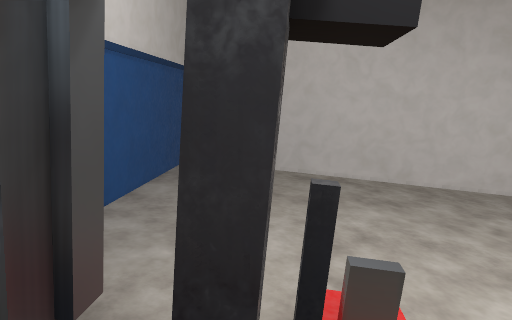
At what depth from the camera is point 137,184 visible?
4919 mm

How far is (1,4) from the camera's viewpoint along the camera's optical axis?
0.58 meters

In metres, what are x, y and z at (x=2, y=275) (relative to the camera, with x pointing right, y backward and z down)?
(-0.500, -0.654, 0.228)

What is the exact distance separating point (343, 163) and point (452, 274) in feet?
12.71

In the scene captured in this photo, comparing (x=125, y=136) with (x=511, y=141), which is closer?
(x=125, y=136)

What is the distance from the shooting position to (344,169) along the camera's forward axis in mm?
6906

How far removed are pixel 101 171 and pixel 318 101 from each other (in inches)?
244.66

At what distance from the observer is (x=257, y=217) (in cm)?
57.4

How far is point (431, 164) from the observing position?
6.70m

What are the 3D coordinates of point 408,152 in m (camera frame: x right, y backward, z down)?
(3.082, -6.704, -0.152)

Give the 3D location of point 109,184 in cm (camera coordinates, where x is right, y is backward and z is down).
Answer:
(-182.4, -413.0, 30.5)

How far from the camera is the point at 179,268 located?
1.995ft

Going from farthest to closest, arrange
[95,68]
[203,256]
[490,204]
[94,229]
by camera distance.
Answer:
[490,204] > [94,229] > [95,68] > [203,256]

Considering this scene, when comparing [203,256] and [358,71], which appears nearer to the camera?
[203,256]

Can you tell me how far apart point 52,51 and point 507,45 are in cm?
772.4

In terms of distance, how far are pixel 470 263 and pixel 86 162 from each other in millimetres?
3854

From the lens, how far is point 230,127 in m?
0.55

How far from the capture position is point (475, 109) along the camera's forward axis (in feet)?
21.08

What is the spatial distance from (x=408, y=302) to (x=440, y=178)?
4883 millimetres

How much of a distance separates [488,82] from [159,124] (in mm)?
6147

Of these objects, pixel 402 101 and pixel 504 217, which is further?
pixel 402 101

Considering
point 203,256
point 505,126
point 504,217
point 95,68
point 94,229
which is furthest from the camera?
point 505,126

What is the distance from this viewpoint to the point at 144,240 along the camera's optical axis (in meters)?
3.27
